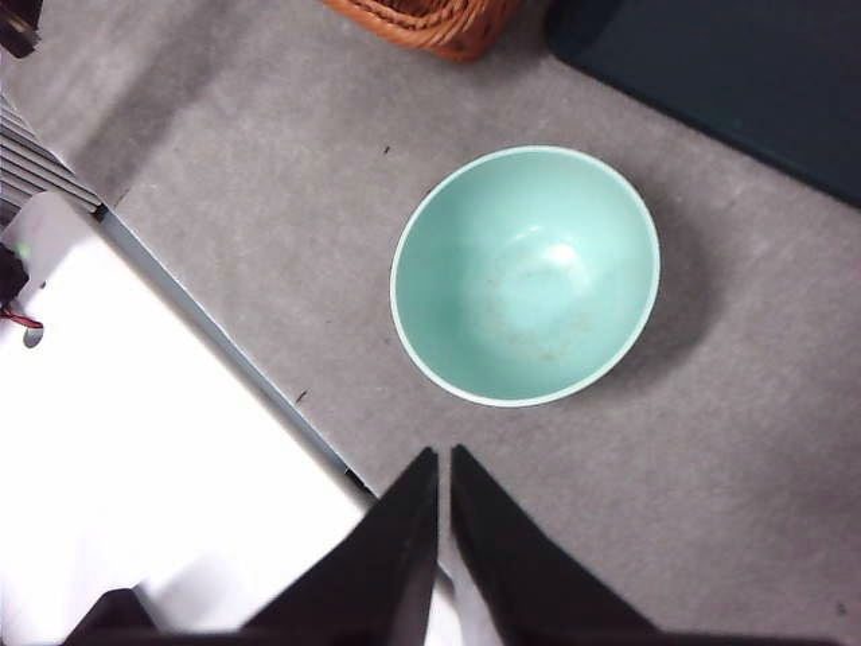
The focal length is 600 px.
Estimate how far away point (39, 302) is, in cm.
43.7
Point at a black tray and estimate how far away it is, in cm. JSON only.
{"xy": [754, 81], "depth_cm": 30.3}
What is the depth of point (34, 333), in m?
0.43
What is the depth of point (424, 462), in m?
0.11
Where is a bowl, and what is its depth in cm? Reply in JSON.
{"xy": [525, 276], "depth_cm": 31.9}
